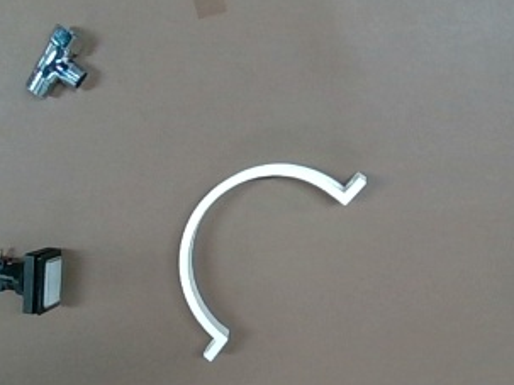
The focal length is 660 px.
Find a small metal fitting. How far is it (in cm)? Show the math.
Position in the image: (58, 65)
Endpoints: (41, 57), (83, 79)
Span in the image = sqrt((83 - 41)**2 + (79 - 57)**2) = 47 px
True span ~ 3.7 cm
Depth = focal length * true span / span in the image = 660 * 3.7 / 47 = 52.0 cm
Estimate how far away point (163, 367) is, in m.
0.565
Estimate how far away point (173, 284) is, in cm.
55.5
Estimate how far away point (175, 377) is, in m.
0.566
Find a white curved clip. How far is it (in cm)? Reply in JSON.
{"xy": [277, 170], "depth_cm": 53.5}
